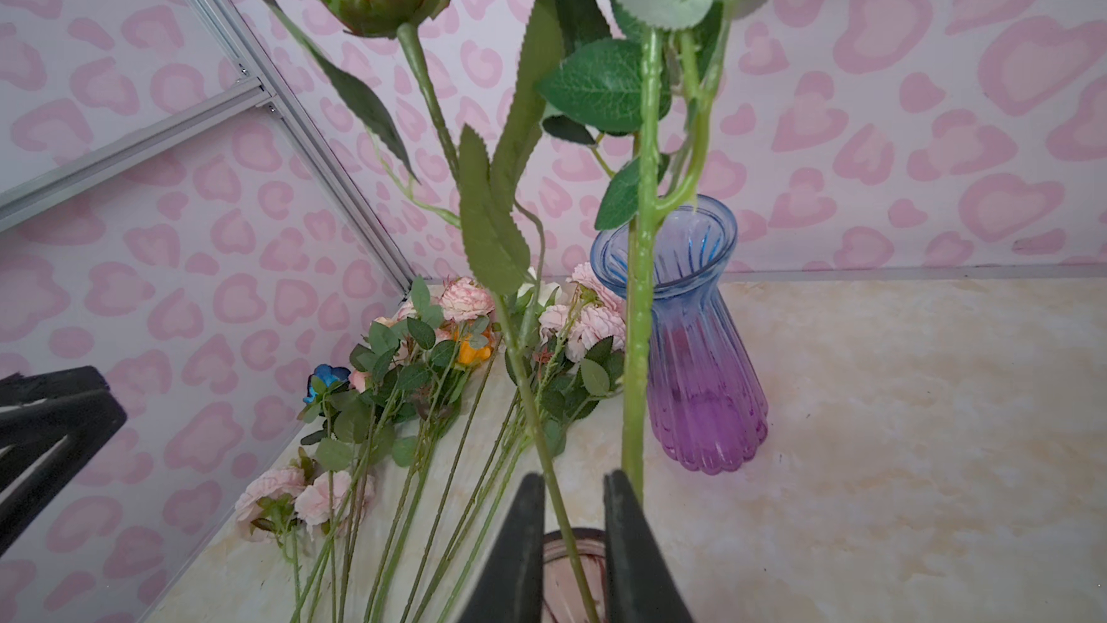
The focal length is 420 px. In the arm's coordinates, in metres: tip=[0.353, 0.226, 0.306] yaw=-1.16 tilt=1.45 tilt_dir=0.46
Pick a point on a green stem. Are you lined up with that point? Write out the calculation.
Green stem: at (584, 590)
Spot straight below the gripper: below the image
Offset right in the image ~ -0.028 m
Offset up in the image ~ 0.018 m
Image right, in the arm's axes = (cos(yaw), sin(yaw)) = (cos(-1.16), sin(-1.16)) = (0.399, -0.917)
Image up, in the arm's axes = (-sin(yaw), cos(yaw)) = (0.917, 0.399)
Move = offset right * image right + offset up * image up = -0.028 * (0.399, -0.917) + 0.018 * (0.917, 0.399) = (0.005, 0.033) m
New position = tip + move = (0.353, 0.226) + (0.005, 0.033) = (0.358, 0.259) m
Length of the move = sqrt(0.005**2 + 0.033**2) = 0.033 m
Lined up (within 0.02 m)? 0.033 >= 0.02, so no
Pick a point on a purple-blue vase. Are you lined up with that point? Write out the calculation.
Purple-blue vase: at (705, 393)
Spot straight below the gripper: below the image
Offset right in the image ~ 0.040 m
Offset up in the image ~ 0.158 m
Image right, in the arm's axes = (cos(yaw), sin(yaw)) = (cos(-1.16), sin(-1.16)) = (0.399, -0.917)
Image up, in the arm's axes = (-sin(yaw), cos(yaw)) = (0.917, 0.399)
Move = offset right * image right + offset up * image up = 0.040 * (0.399, -0.917) + 0.158 * (0.917, 0.399) = (0.161, 0.026) m
New position = tip + move = (0.353, 0.226) + (0.161, 0.026) = (0.514, 0.252) m
Length of the move = sqrt(0.161**2 + 0.026**2) = 0.163 m
Lined up (within 0.02 m)? 0.163 >= 0.02, so no
